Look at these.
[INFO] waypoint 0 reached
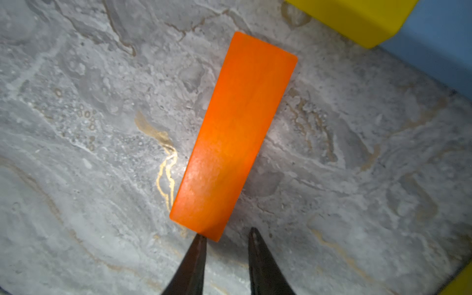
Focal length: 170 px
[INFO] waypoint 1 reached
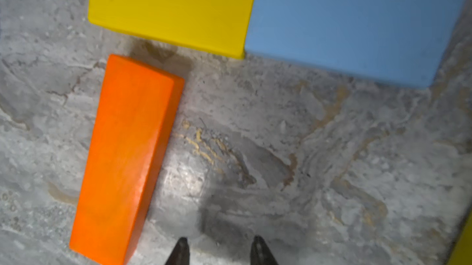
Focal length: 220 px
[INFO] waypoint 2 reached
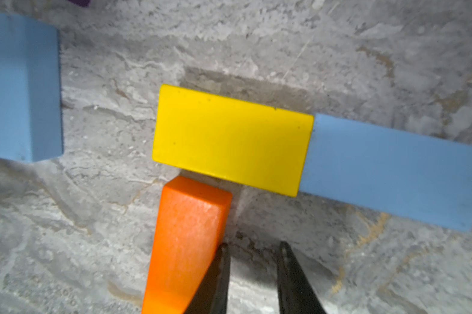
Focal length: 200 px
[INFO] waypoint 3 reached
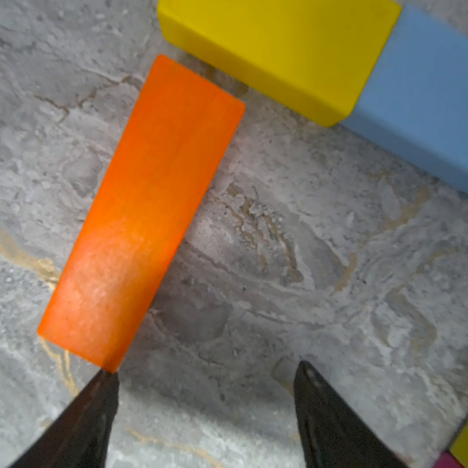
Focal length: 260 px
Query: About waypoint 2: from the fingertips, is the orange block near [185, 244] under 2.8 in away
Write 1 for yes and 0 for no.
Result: 1
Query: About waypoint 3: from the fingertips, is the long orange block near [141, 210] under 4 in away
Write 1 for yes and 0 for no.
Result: 1
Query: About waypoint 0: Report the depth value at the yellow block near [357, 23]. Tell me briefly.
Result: It's roughly 2.6 in from the lens.
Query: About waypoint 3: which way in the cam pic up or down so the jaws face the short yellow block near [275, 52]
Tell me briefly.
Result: Should be up.
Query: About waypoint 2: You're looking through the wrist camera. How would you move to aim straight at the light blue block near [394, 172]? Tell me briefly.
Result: Move 1.8 in right and 1.9 in up.
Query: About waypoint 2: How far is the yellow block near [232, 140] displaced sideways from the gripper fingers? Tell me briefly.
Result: Estimate: 0.4 in left.
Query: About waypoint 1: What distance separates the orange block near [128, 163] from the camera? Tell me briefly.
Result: Looks like 3.6 in.
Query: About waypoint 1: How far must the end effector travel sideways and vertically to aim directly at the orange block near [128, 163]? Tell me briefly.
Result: Move 1.6 in left and 1.3 in up to align with the orange block near [128, 163].
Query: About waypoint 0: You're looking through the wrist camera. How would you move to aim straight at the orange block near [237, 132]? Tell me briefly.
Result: You'd go 0.1 in right and 2.3 in up.
